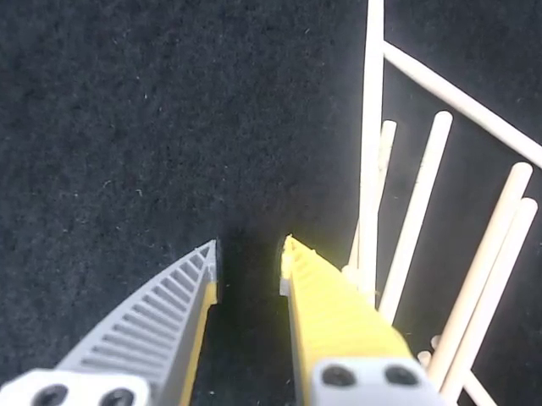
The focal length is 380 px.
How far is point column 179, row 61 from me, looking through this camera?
Point column 179, row 61 sits 12.6 centimetres from the camera.
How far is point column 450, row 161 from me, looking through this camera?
Point column 450, row 161 sits 13.5 centimetres from the camera.
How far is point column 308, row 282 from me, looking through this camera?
Point column 308, row 282 sits 10.0 centimetres from the camera.
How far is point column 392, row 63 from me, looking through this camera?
Point column 392, row 63 sits 13.3 centimetres from the camera.
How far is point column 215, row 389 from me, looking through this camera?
Point column 215, row 389 sits 12.8 centimetres from the camera.
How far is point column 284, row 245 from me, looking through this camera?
Point column 284, row 245 sits 12.6 centimetres from the camera.
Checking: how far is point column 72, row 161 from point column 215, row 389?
A straight line from point column 72, row 161 to point column 215, row 389 would be 8.8 centimetres long.
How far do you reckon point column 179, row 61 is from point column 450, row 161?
Straight-line distance, point column 179, row 61 to point column 450, row 161: 9.8 centimetres.
